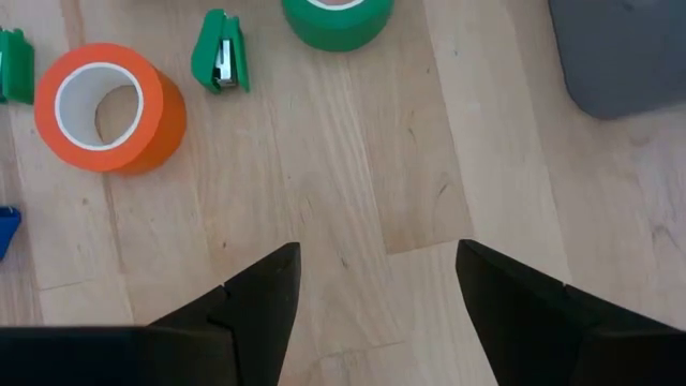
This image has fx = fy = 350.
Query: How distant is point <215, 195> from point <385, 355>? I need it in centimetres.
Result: 12.3 centimetres
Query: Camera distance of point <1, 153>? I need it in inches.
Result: 7.4 inches
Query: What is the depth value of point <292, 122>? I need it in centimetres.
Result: 18.9 centimetres
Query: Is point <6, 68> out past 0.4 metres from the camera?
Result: Nope
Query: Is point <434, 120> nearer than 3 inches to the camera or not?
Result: Nope
